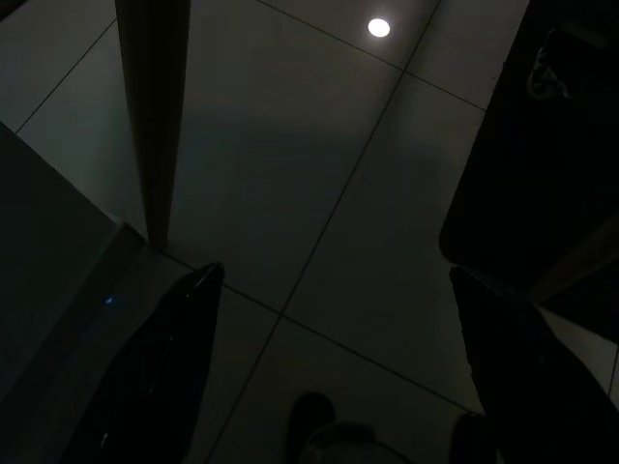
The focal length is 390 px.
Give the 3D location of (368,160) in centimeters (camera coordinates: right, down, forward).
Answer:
(12.4, -14.5, 79.1)

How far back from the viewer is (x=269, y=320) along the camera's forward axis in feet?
2.166

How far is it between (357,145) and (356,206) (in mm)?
138

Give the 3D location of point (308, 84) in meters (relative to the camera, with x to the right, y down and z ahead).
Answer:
(0.000, -0.315, 0.825)

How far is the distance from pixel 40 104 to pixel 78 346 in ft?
1.647

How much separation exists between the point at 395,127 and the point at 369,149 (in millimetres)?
80

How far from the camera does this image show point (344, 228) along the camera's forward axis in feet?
2.404

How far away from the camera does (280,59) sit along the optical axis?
834 millimetres

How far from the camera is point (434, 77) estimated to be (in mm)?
851

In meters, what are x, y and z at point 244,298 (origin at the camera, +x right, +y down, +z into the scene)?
(-0.110, 0.115, 0.664)

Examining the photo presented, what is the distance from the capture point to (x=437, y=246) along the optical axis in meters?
0.749

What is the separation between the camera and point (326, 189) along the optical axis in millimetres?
757

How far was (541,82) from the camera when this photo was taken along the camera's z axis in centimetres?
78.7

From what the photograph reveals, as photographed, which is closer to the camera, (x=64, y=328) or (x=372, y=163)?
(x=64, y=328)

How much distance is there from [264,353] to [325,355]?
0.103 m

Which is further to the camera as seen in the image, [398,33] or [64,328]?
[398,33]

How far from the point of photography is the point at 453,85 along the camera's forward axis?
850 mm

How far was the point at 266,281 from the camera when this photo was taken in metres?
0.678

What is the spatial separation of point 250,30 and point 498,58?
56.8 centimetres

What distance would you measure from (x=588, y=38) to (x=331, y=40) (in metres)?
0.549

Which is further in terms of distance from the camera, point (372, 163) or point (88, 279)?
point (372, 163)
